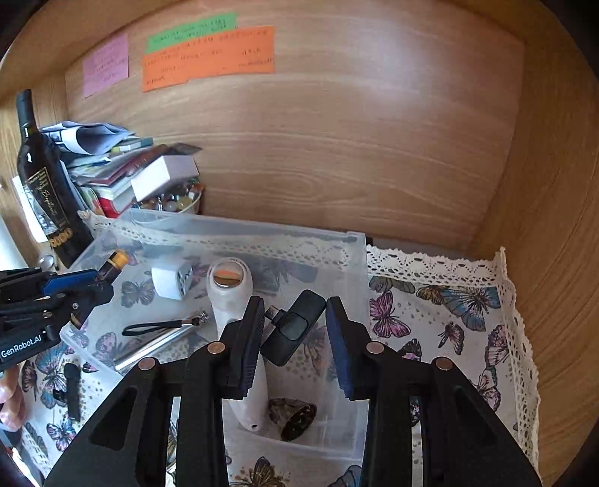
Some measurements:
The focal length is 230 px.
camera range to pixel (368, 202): 0.302 meters
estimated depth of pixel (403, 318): 0.206 meters
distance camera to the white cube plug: 0.193 meters
